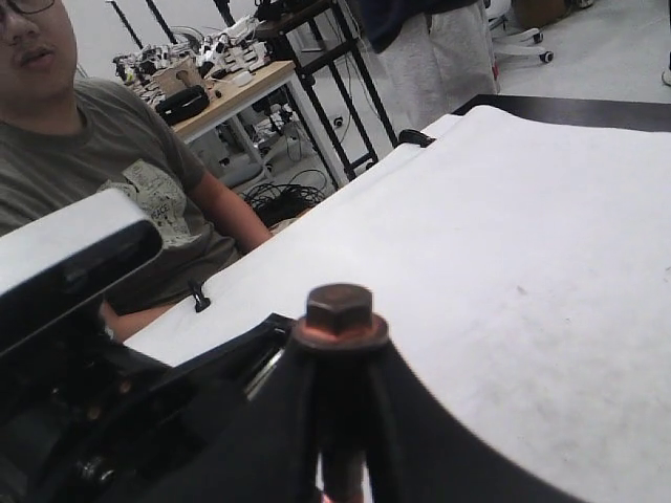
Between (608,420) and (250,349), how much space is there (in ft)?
0.81

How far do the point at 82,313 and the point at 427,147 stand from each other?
0.64 meters

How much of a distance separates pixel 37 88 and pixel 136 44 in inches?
119.25

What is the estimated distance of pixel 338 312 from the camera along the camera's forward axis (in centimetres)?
10.1

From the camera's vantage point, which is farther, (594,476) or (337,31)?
(337,31)

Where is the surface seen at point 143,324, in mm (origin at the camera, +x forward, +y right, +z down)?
(700, -265, 129)

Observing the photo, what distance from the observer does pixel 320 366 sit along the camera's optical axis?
0.10 m

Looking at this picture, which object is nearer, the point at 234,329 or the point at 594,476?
the point at 594,476

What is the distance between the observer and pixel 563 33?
2835 millimetres

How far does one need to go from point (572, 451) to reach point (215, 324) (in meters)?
0.41

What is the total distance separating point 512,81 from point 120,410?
2731 millimetres

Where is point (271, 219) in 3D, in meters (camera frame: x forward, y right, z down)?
(2.111, -0.279, -0.038)

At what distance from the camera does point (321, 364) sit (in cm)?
10.0

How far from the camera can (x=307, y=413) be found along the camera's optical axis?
8.9 centimetres

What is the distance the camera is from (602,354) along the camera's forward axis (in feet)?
1.21

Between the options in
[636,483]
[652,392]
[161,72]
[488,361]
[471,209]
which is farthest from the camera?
[161,72]

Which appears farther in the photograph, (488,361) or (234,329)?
(234,329)

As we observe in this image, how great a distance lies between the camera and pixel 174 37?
9.928 ft

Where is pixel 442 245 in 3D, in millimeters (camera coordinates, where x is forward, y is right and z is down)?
(550, 111, 18)

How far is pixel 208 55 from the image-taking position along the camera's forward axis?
185.7 centimetres

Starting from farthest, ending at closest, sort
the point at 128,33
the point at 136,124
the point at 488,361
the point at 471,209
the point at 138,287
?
the point at 128,33
the point at 136,124
the point at 138,287
the point at 471,209
the point at 488,361

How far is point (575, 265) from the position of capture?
448 millimetres

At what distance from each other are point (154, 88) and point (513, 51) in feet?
6.17
